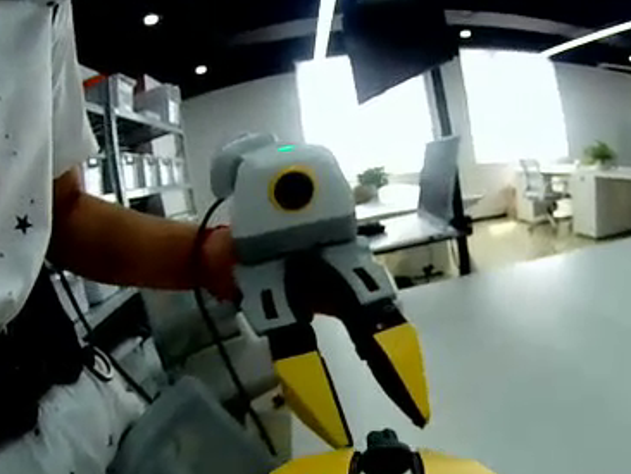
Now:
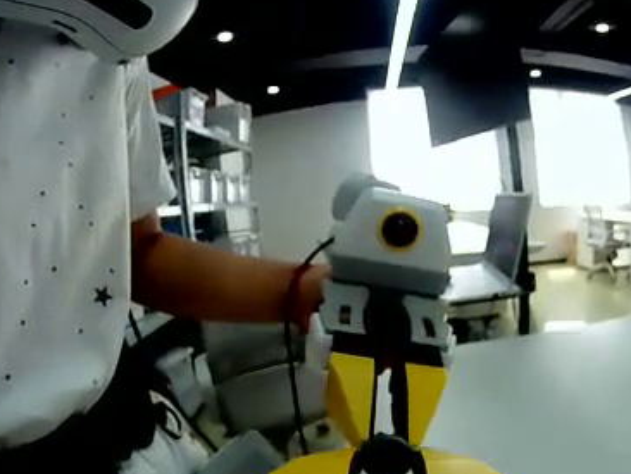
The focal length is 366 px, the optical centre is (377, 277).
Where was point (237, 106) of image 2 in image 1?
[165, 88]
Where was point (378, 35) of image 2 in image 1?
[304, 7]
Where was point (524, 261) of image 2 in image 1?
[459, 205]
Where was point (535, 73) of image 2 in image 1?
[465, 34]
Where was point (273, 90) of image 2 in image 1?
[201, 70]
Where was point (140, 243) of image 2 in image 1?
[63, 201]
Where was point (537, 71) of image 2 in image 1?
[466, 32]
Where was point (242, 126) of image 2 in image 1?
[171, 108]
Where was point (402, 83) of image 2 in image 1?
[330, 52]
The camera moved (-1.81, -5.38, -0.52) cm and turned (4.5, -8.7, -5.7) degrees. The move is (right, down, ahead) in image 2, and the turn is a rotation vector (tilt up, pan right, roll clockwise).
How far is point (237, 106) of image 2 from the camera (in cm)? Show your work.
Same point in image 1: (165, 88)
Lens distortion: too large to triangulate
Depth by eye ~ 265.4 cm
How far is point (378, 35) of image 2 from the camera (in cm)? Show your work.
Same point in image 1: (304, 7)
Lens distortion: too large to triangulate
Depth by eye ~ 326.2 cm
